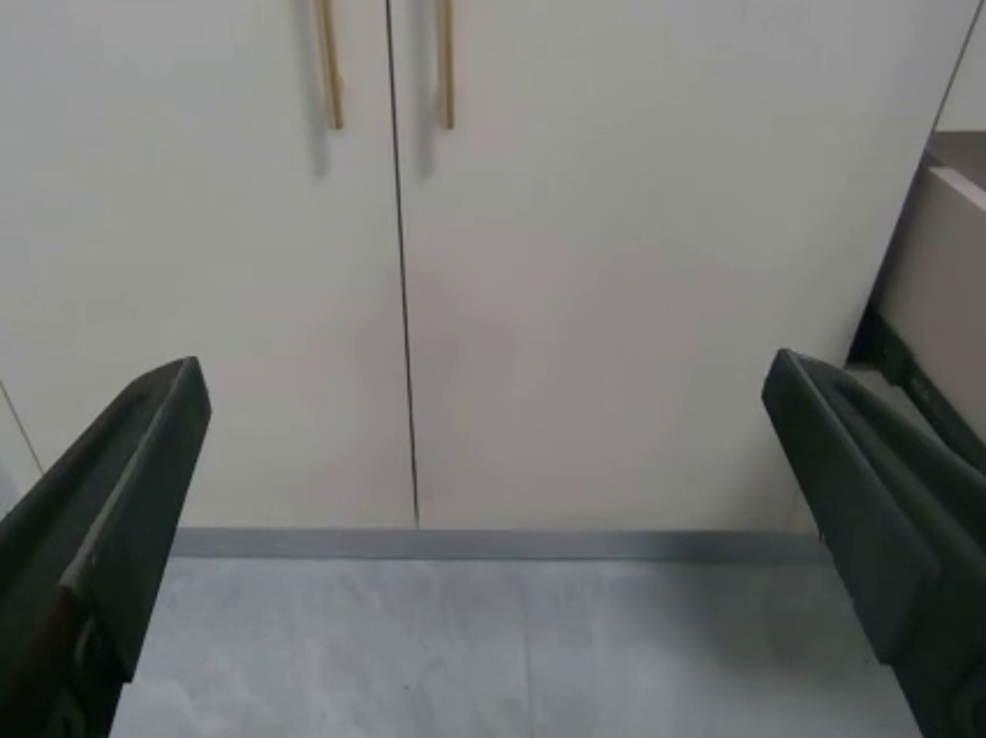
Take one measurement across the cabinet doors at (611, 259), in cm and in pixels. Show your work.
Actual span ~ 40.3 cm
Edge pixels: (406, 259), (880, 259)
Apparent span = 880 - 406 = 474 px
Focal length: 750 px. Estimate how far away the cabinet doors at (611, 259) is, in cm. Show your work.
Distance from the camera = focal length * actual span / apparent span = 750 * 40.3 / 474 = 63.8 cm
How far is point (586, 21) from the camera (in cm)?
52.3
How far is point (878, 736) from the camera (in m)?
0.79
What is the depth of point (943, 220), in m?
0.58
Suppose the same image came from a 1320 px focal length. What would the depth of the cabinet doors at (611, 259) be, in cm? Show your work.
Distance from the camera = focal length * actual span / apparent span = 1320 * 40.3 / 474 = 112.2 cm
